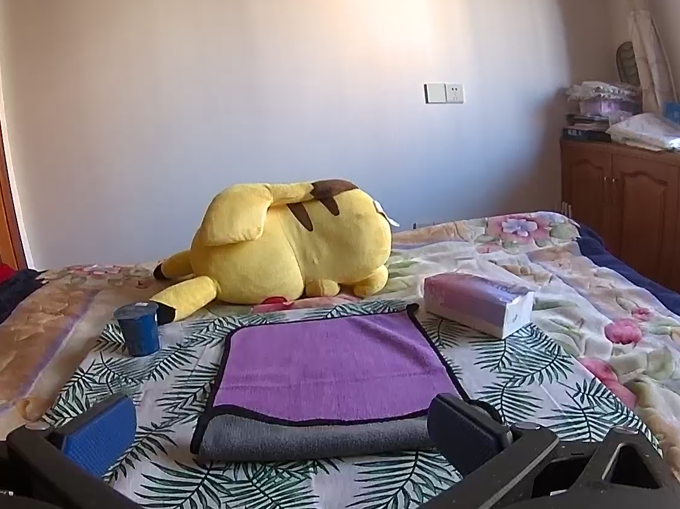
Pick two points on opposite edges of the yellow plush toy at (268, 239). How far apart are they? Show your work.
Actual size ≈ 21.4 cm
Edge pixels: (261, 184), (276, 297)
Size in pixels = √((276 - 261)² + (297 - 184)²) = 114 px
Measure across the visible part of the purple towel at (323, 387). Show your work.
Actual size ≈ 28.0 cm
Edge pixels: (210, 400), (449, 373)
Size in pixels = √((449 - 210)² + (400 - 373)²) = 241 px
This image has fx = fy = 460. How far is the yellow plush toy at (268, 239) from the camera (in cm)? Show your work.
Distance = focal length × actual size / size in pixels = 460 × 21.4 / 114 = 86.4 cm
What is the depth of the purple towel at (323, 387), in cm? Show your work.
Distance = focal length × actual size / size in pixels = 460 × 28.0 / 241 = 53.4 cm
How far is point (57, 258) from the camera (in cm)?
190.0
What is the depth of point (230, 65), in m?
1.63
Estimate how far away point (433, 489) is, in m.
0.33
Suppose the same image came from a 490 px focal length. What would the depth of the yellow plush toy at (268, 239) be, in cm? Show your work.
Distance = focal length × actual size / size in pixels = 490 × 21.4 / 114 = 92.0 cm
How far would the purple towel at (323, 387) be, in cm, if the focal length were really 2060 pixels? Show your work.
Distance = focal length × actual size / size in pixels = 2060 × 28.0 / 241 = 239.3 cm
